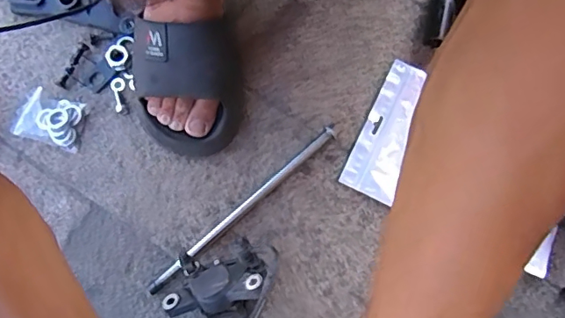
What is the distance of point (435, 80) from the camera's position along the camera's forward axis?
23.8cm

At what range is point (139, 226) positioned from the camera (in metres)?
0.548

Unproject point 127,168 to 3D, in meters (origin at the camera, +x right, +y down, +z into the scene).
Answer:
(-0.172, 0.010, 0.559)

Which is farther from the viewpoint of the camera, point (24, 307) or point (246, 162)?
point (246, 162)

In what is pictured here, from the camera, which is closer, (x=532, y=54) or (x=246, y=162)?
(x=532, y=54)

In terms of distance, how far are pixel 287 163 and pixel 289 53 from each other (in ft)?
0.434

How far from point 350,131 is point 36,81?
14.30 inches

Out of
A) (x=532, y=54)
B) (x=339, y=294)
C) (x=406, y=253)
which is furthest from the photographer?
(x=339, y=294)

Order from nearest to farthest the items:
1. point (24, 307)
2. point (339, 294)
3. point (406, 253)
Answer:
1. point (406, 253)
2. point (24, 307)
3. point (339, 294)

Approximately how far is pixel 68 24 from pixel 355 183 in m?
0.379

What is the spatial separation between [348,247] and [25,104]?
1.300 feet

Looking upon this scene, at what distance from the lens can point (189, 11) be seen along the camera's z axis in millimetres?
512

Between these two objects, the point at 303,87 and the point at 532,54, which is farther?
the point at 303,87

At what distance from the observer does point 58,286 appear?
0.307 meters

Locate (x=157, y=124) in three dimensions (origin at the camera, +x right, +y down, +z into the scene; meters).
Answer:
(-0.135, -0.037, 0.544)

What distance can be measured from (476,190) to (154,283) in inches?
16.07

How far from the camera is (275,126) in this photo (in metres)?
0.575

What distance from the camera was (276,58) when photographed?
23.07 inches

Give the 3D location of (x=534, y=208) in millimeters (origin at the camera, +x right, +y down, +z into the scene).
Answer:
(102, 20, 203)

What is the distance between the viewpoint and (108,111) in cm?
57.1

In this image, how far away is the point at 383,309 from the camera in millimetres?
239

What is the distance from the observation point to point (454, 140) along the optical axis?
0.211m

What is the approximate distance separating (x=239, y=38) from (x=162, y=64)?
0.107m
